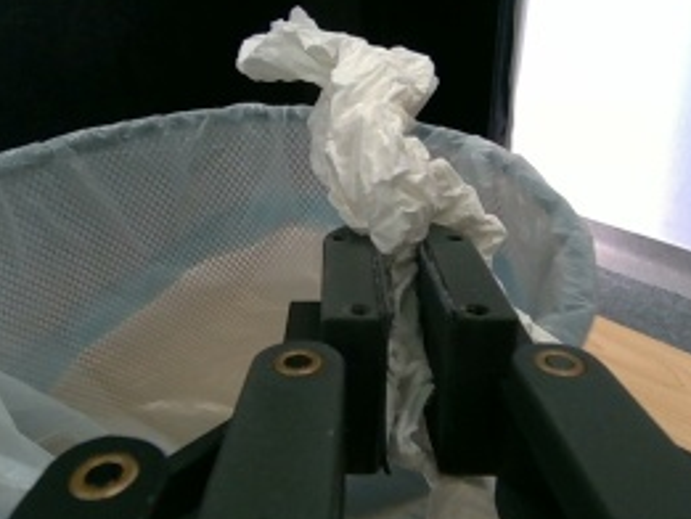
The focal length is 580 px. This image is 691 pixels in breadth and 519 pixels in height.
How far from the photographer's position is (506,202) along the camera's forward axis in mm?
213

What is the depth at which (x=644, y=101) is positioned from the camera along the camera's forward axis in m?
1.560

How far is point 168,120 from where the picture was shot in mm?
280

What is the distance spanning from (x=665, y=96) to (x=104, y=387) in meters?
1.644

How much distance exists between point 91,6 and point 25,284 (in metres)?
1.044

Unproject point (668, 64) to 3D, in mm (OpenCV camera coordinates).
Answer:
(845, -510, 1481)

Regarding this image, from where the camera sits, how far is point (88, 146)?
0.867ft

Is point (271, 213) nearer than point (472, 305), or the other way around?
point (472, 305)

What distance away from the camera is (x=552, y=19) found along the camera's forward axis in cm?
159.7

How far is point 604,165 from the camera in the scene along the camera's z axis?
1712mm

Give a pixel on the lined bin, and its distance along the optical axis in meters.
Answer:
[88, 279], 0.281 meters

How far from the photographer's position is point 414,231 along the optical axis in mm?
104

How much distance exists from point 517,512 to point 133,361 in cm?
27.4

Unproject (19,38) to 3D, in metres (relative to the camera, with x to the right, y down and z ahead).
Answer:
(-0.598, -0.406, 1.033)

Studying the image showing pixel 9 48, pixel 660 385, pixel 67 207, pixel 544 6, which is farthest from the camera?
pixel 544 6

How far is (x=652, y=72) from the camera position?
1512 mm

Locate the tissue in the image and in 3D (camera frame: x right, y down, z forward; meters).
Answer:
(374,141), at (0.005, -0.022, 0.107)

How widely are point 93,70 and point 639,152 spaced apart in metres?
1.438

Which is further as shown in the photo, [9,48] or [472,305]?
[9,48]
